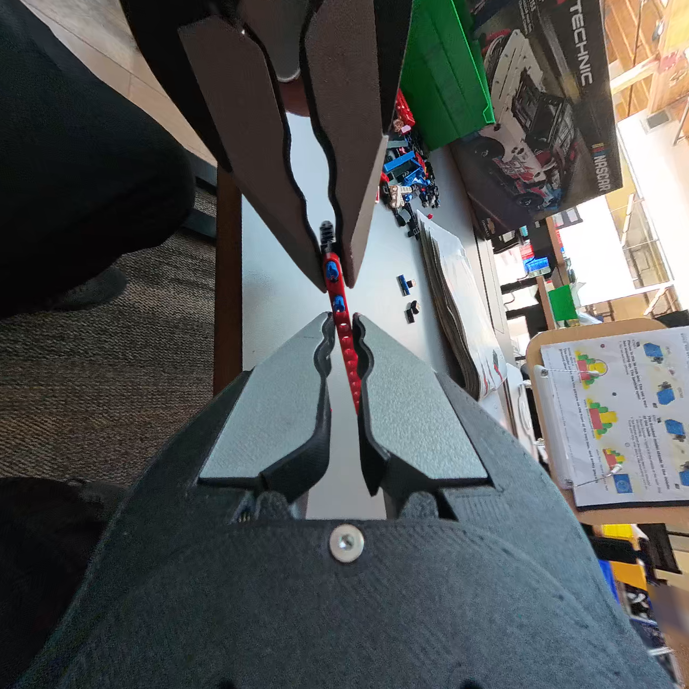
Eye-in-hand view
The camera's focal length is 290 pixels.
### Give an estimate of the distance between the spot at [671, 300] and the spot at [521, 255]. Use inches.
107.9 in

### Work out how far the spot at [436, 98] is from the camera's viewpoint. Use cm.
42.8 cm

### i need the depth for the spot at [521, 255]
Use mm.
4598 mm

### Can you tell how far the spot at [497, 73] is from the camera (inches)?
21.2 in

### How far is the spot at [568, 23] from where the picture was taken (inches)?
18.5 in

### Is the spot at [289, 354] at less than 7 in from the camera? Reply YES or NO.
YES

